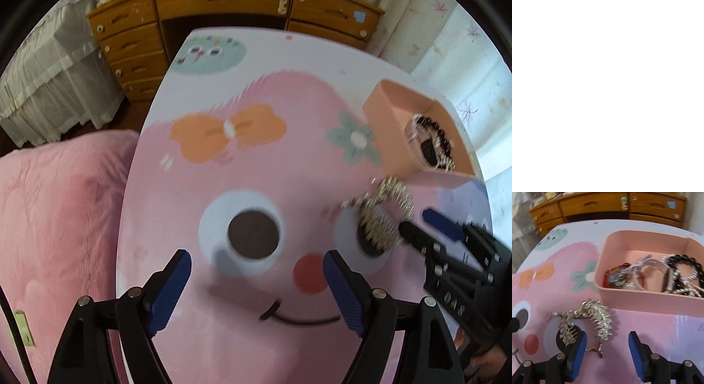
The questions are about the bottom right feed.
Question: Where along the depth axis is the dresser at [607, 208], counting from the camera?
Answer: 0.636 m.

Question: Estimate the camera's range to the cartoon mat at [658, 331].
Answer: 0.130 m.

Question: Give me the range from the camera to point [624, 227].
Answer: 0.282 m.

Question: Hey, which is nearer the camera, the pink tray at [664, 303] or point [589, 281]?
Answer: The pink tray at [664, 303].

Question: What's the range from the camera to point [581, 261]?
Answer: 0.219 m.

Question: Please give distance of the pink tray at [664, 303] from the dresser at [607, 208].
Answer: 0.750 m.

